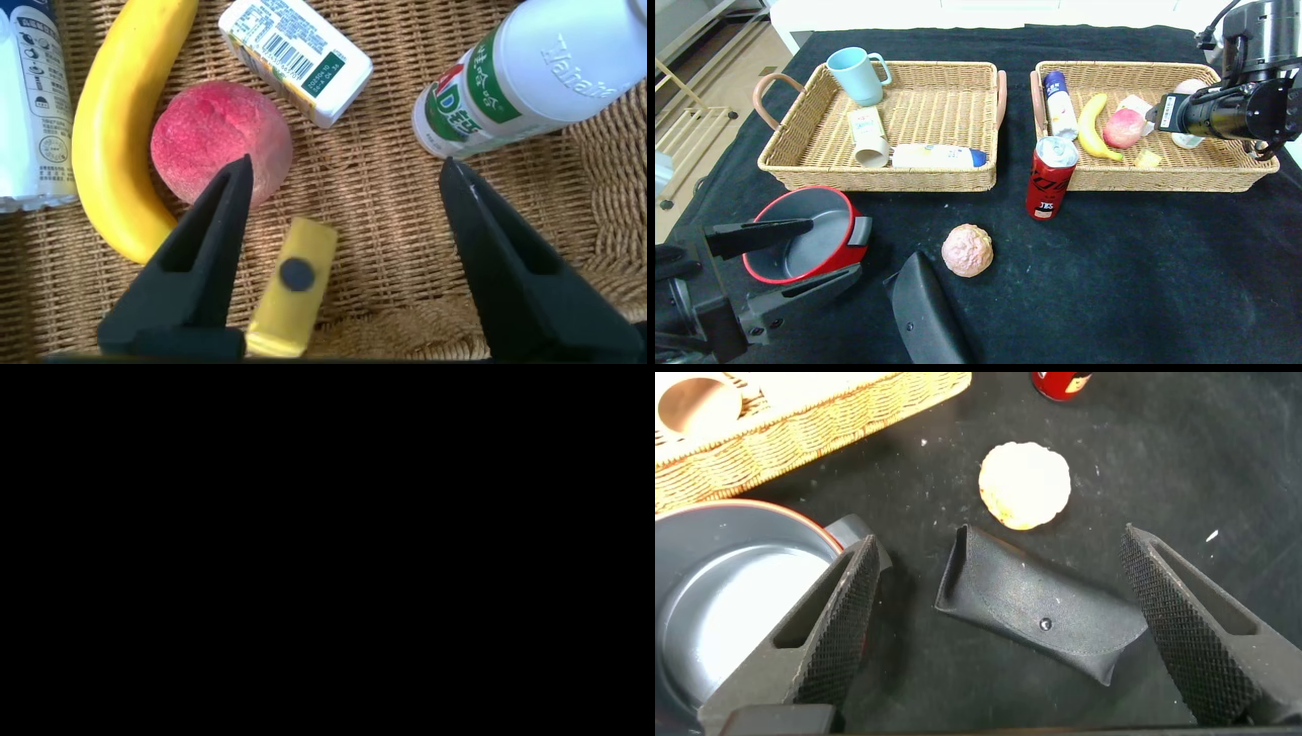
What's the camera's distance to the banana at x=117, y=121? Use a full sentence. Relative to the camera, the banana at x=117, y=121 sits at a depth of 175 mm.
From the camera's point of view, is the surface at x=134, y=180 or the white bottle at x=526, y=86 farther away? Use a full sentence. Given the white bottle at x=526, y=86 and the surface at x=134, y=180, the farther one from the lens is the surface at x=134, y=180.
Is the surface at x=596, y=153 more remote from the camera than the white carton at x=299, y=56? yep
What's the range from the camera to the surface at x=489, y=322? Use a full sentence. The surface at x=489, y=322 lies at roughly 88 mm from the camera.
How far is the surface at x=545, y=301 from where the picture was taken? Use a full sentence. The range from the camera to the surface at x=545, y=301 is 70 mm.
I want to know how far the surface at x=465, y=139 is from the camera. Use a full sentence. The estimated depth of the surface at x=465, y=139 from the camera is 170 mm.
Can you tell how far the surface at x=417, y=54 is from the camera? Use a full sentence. The surface at x=417, y=54 has a depth from the camera of 225 mm.
